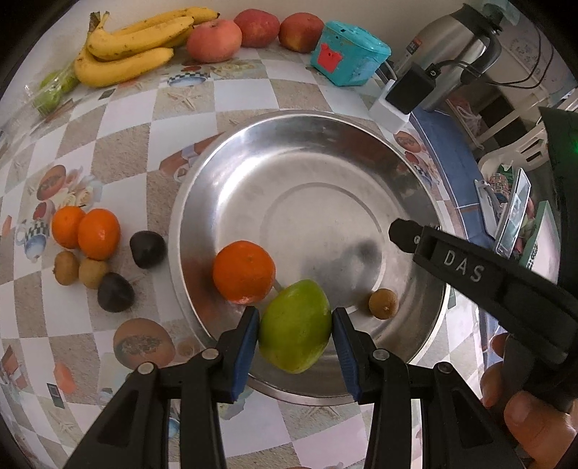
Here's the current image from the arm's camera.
1. I'm about to grab the green pear at (296, 323). How wide is it? (Unit: cm) Roughly is fine. Write numbers in words.
Four centimetres.
2. What depth would a depth sensor at the camera report for the green pear at (296, 323)? (Unit: cm) Roughly is fine. Write numbers in words.
Ten centimetres.
3. The steel bowl and the small brown round fruit at (384, 303): which of them is farther from the lens?
The steel bowl.
